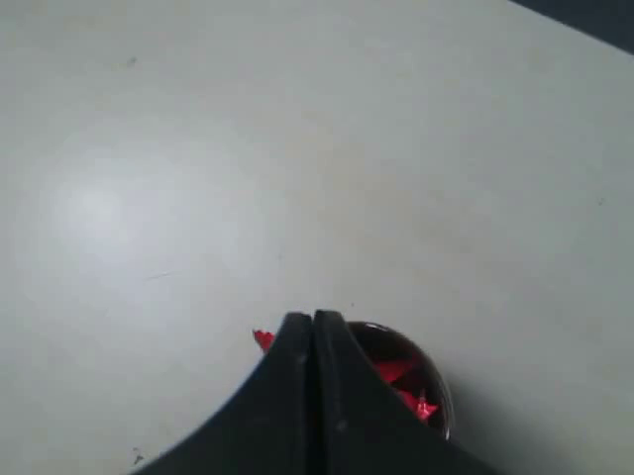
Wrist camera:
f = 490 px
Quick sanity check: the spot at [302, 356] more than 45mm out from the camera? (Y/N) Y
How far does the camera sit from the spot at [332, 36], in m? 0.351
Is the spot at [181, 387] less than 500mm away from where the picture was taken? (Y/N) Y
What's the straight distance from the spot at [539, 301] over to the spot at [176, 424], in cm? 20.1
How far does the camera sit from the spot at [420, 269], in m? 0.271
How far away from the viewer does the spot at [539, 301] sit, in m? 0.254
